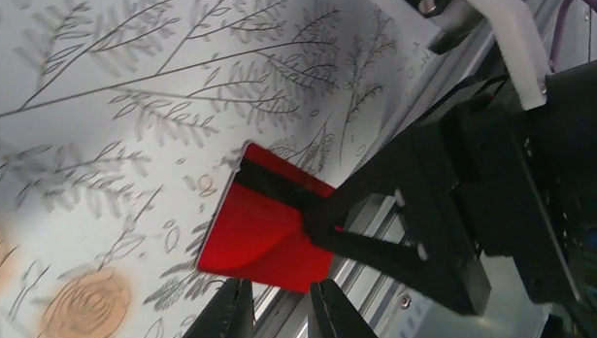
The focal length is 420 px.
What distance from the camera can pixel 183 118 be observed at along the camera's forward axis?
142 millimetres

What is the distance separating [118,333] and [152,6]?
0.109 meters

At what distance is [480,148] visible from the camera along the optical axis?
0.411 feet

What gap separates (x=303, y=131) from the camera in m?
0.188

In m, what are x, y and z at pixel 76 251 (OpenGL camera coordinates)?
(-0.068, -0.025, -0.124)

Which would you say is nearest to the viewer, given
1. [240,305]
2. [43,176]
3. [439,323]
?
[240,305]

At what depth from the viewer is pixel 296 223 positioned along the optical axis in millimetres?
197

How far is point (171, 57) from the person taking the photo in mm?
133

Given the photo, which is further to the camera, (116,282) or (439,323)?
(439,323)

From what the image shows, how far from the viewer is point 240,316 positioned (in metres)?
0.081

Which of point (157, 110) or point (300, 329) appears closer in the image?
point (157, 110)

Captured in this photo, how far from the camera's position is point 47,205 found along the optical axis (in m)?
0.115

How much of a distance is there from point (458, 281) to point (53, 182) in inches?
5.07

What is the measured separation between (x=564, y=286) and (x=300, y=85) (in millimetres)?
116

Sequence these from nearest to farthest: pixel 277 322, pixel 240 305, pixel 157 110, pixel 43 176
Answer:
pixel 240 305
pixel 43 176
pixel 157 110
pixel 277 322

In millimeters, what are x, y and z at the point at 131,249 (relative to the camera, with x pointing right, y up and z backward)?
(-56, -27, -138)

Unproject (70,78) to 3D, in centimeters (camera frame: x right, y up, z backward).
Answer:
(-6.4, 2.5, -11.2)

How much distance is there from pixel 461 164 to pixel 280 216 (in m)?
0.084

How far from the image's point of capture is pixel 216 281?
17.0 centimetres

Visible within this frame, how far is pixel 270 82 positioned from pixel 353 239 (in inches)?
2.98

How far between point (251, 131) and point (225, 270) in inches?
2.27

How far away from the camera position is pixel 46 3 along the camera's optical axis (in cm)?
10.3

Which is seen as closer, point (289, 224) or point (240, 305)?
point (240, 305)
